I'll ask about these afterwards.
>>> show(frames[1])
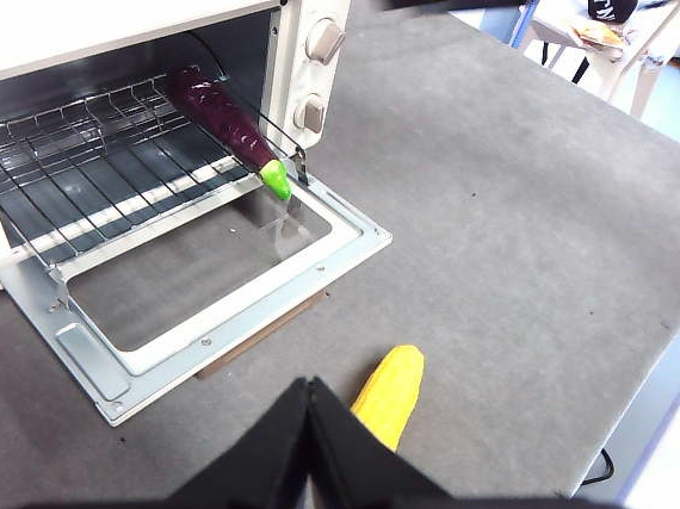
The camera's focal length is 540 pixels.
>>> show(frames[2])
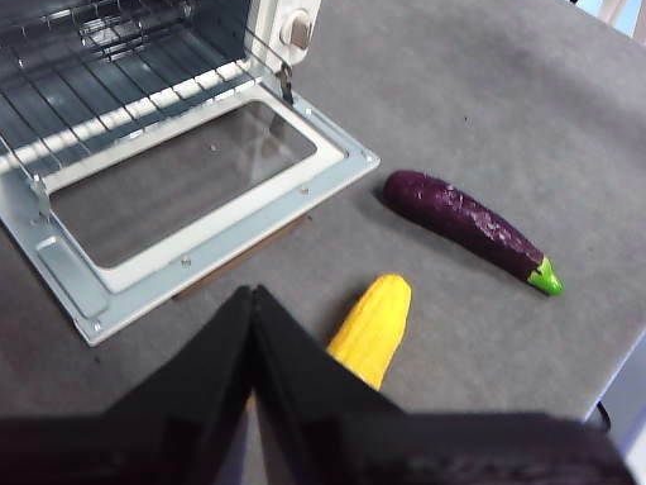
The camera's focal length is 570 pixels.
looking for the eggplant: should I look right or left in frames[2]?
right
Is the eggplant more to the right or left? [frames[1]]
left
